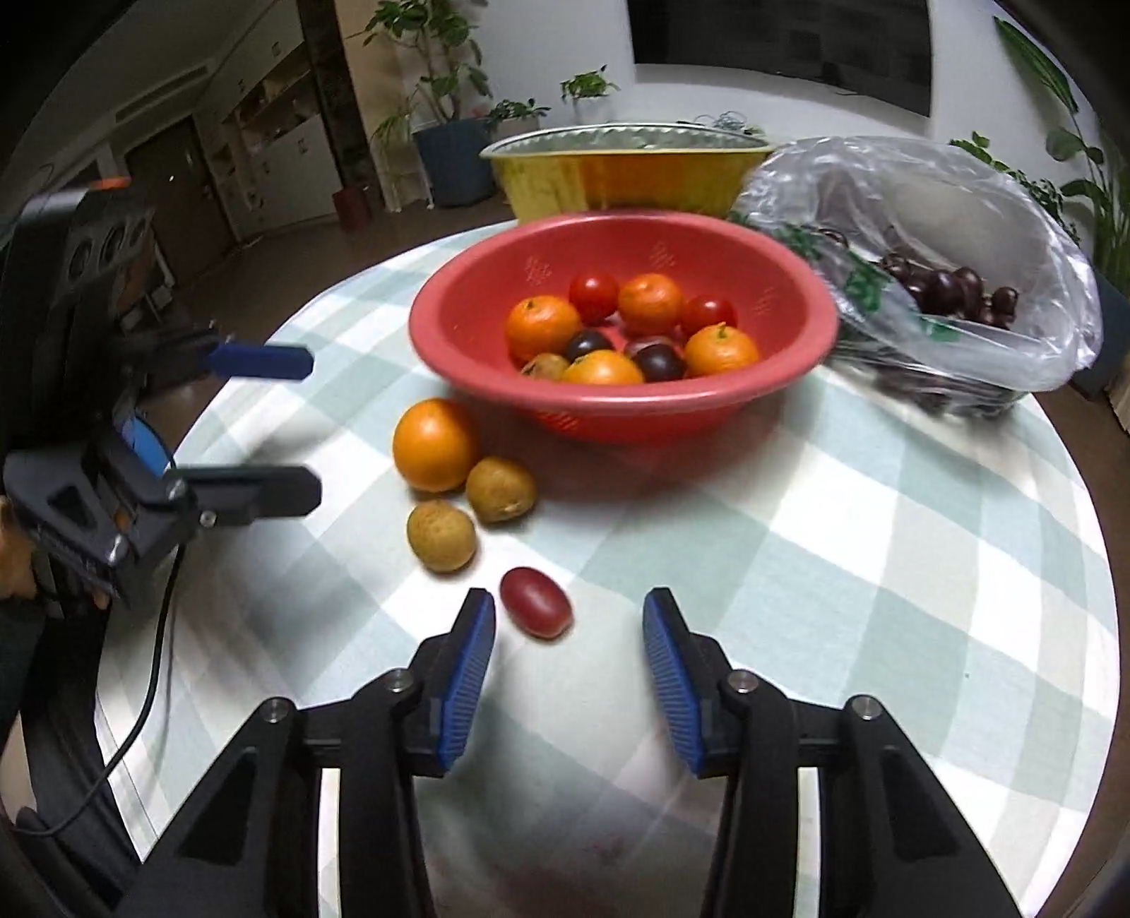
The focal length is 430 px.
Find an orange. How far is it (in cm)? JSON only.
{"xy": [433, 438], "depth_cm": 16.1}
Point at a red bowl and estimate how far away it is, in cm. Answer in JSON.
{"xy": [782, 304], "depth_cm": 18.1}
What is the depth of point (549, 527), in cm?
16.8
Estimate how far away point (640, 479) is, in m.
0.177
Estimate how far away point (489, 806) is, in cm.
10.7
